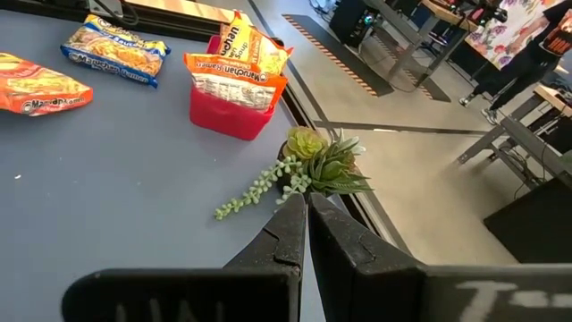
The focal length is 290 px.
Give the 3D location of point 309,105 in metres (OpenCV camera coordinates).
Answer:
(0.204, -0.412, 2.272)

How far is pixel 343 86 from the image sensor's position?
274.8cm

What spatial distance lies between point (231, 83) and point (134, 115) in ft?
0.484

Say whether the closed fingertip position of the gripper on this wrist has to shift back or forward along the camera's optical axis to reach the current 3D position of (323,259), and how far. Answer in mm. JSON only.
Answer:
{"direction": "back", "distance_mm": 28}

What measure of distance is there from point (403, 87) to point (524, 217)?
1.878 metres

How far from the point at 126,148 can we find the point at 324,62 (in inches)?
110.91

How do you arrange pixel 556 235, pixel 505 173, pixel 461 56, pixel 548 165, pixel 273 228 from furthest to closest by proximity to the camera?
pixel 461 56, pixel 505 173, pixel 548 165, pixel 556 235, pixel 273 228

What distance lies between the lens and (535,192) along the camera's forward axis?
1.881m

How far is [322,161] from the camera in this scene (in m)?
0.370

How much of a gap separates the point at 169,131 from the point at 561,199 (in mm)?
2323

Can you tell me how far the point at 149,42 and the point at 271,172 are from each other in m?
0.322

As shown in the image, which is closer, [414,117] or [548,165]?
[548,165]

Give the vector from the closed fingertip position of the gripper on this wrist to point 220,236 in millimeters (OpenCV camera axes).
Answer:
(-86, 74, 239)

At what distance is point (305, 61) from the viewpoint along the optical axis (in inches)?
110.06

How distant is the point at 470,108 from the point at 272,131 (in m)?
4.129

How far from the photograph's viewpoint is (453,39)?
323.1 centimetres

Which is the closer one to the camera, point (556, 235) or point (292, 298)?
point (292, 298)

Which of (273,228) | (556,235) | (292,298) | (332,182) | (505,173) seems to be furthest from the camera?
(505,173)

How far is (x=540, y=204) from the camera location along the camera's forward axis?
185.5 cm

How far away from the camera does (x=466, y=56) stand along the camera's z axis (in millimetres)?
4548

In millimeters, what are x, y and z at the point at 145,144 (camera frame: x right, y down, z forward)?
(-185, -20, 391)

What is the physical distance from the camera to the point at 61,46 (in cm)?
41.0

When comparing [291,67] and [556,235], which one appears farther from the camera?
[291,67]

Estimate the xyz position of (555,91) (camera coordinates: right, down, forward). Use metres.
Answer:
(2.006, -0.496, 2.130)

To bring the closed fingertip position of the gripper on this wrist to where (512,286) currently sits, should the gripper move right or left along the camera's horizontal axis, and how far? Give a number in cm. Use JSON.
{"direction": "right", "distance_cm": 1.8}

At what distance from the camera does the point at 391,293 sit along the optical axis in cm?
4.3

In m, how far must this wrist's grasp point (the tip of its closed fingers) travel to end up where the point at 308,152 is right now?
0.289
